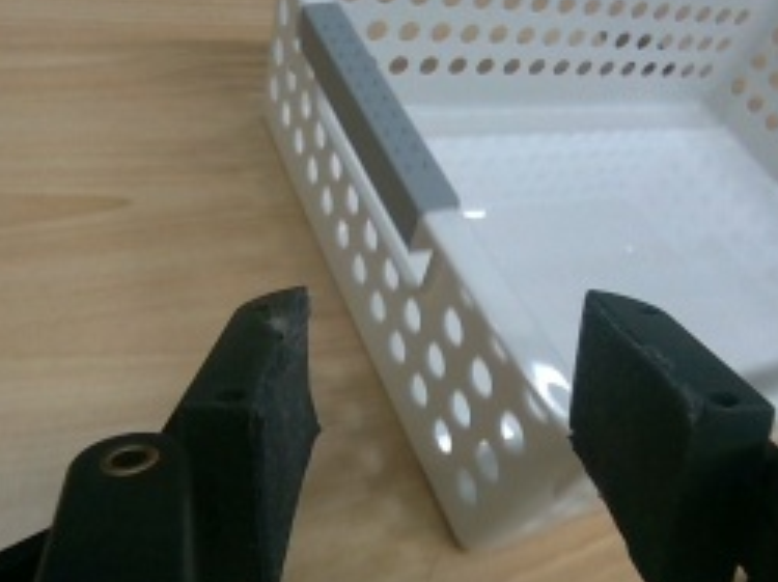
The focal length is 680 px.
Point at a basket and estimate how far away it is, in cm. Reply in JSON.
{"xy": [658, 231], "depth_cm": 30.3}
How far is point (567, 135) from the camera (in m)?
0.33
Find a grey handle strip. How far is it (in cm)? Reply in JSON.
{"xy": [378, 104], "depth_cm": 16.7}
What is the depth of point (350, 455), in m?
0.20
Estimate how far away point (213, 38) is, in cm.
29.7
